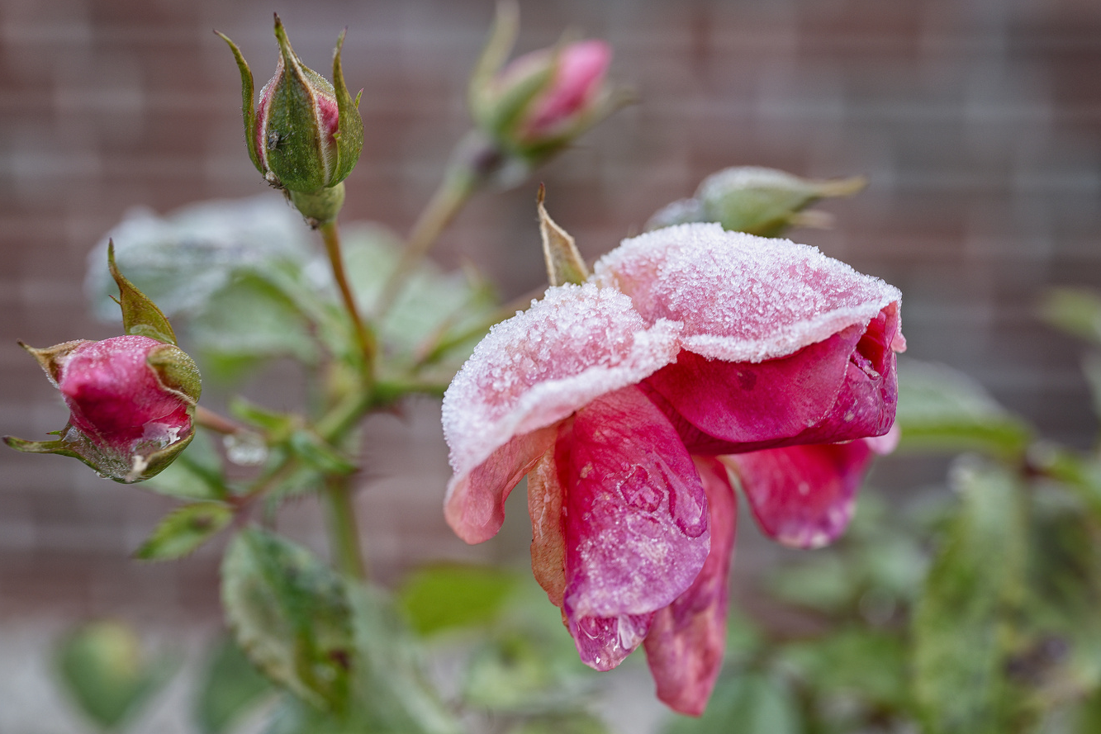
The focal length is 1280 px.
Q1. is the spot at pixel x=128, y=383 nearer to camera compared to the closed rose bud located at x=755, y=201
A1. Yes.

Q2. camera-to-spot at pixel x=568, y=721 minus camera-to-rose bud located at x=121, y=395?
A2. Something like 120 millimetres.

Q3. dist the spot at pixel x=619, y=352 to the closed rose bud located at x=755, y=201?
A3. Close to 52 millimetres.

Q4. Under 200 millimetres from the camera, the pink rose flower located at x=666, y=429?
A4. Yes.

Q5. Guess how far the spot at pixel x=619, y=352 is from the lens.
A5. 142 millimetres from the camera.

